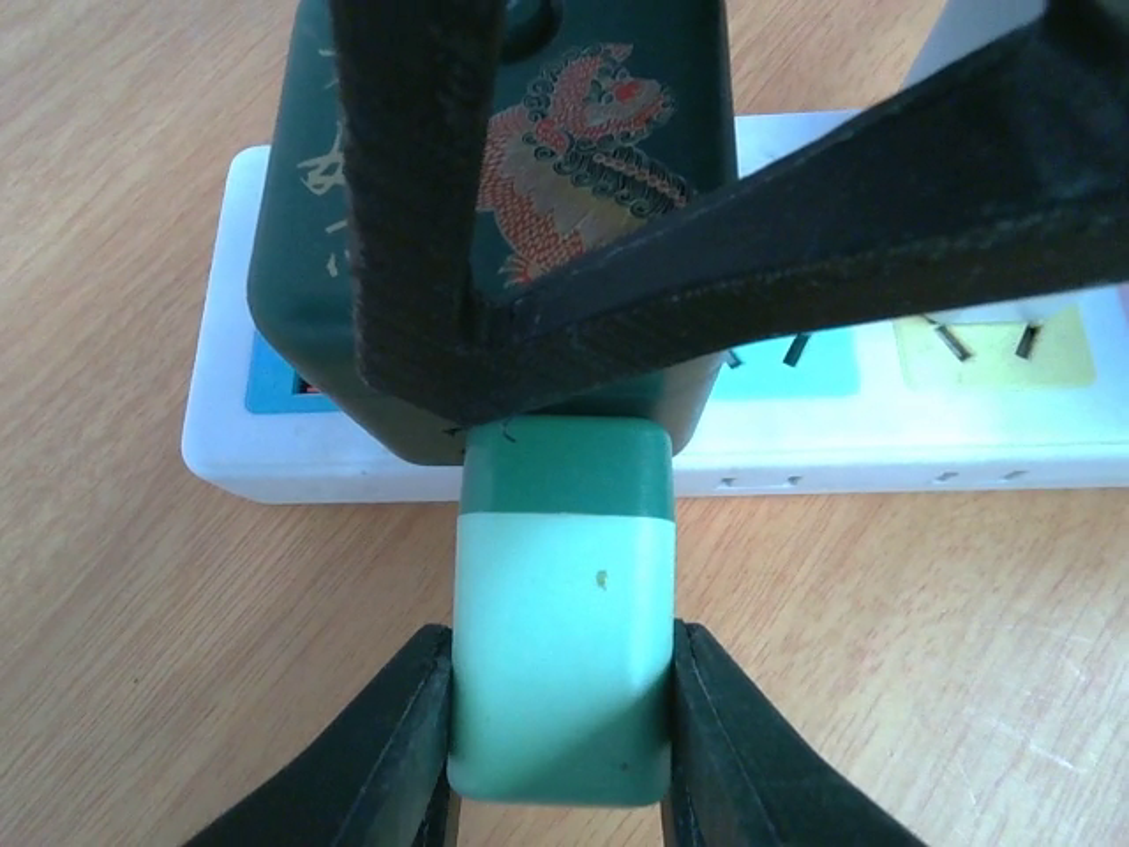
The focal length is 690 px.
Viewed upside down, would the mint-green plug look lower in the photo than the strip? No
In a mirrored copy of this image, which would be further right, the strip or the mint-green plug? The mint-green plug
If y coordinates were measured upward from the bottom edge of the photo, which of the strip or the mint-green plug would have the larger y? The strip
Mirror the photo across its vertical centre line. From the strip, which way is the mint-green plug now, left or right? Right
